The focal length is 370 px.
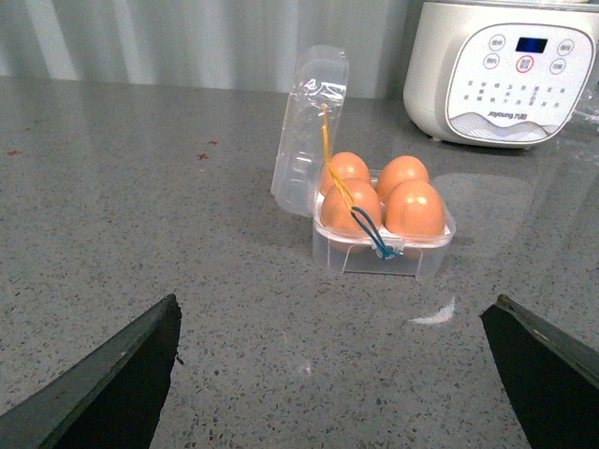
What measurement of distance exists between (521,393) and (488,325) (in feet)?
0.060

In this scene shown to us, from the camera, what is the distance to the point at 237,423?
0.172 metres

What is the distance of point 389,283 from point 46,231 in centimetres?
26.8

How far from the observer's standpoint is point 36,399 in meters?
0.063

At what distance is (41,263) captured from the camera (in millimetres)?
261

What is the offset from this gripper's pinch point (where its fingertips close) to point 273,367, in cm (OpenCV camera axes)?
(-2.2, 5.2, 9.7)

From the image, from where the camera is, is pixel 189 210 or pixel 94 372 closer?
pixel 94 372

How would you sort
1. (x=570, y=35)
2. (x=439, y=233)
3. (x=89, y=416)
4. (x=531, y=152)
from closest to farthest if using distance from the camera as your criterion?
(x=89, y=416)
(x=439, y=233)
(x=570, y=35)
(x=531, y=152)

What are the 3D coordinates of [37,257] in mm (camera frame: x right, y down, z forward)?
(-187, 20, 266)

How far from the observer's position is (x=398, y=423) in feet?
0.577

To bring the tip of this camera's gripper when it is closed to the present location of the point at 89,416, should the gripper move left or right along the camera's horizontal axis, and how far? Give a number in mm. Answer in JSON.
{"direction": "left", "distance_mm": 45}

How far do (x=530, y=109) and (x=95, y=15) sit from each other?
28.95 inches

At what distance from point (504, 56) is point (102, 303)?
0.469 m

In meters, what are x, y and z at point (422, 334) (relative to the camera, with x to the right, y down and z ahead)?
(0.075, 0.063, 0.224)

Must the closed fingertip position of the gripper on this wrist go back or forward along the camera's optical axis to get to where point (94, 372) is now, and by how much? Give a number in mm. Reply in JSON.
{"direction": "back", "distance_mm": 32}

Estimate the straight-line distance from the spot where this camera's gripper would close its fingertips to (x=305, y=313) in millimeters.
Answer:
135

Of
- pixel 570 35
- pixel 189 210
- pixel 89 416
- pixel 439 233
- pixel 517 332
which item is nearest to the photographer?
pixel 89 416

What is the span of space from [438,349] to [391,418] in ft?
0.185

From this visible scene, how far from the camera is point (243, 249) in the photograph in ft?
0.942

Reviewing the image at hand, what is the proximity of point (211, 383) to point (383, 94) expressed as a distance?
675 millimetres

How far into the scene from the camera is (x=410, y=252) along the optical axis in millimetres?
252

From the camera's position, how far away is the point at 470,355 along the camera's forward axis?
211 mm

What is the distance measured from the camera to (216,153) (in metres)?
0.448

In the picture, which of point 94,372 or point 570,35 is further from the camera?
point 570,35

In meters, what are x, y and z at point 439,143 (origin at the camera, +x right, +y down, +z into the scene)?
(0.196, -0.121, 0.519)

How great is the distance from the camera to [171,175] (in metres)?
0.393
